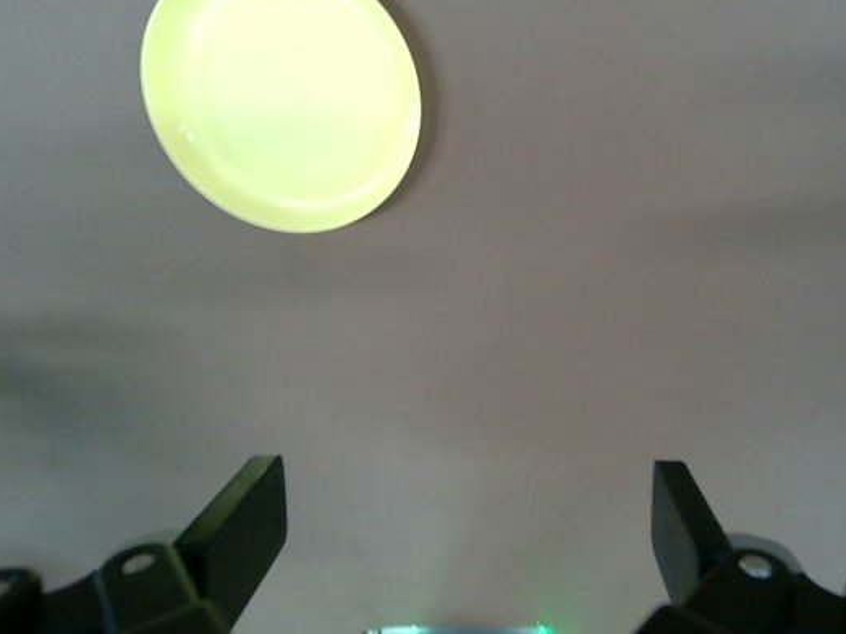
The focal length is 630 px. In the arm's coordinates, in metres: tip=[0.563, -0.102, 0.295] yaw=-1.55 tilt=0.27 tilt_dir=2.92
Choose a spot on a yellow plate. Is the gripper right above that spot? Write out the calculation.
Yellow plate: pixel (280, 84)
Going straight down, the gripper lands at: (524, 177)
Offset right in the picture ≈ -0.164 m
Offset up in the picture ≈ 0.064 m
Picture right, in the arm's axes = (cos(yaw), sin(yaw)) = (cos(-1.55), sin(-1.55)) = (0.021, -1.000)
Picture up, in the arm's axes = (-sin(yaw), cos(yaw)) = (1.000, 0.021)
Move = offset right × picture right + offset up × picture up = -0.164 × (0.021, -1.000) + 0.064 × (1.000, 0.021) = (0.061, 0.165) m
New position = tip + move = (0.563, -0.102) + (0.061, 0.165) = (0.624, 0.063) m
Distance to move = √(0.061² + 0.165²) = 0.176 m
Lined up (within 0.02 m)? 0.176 ≥ 0.02, so no
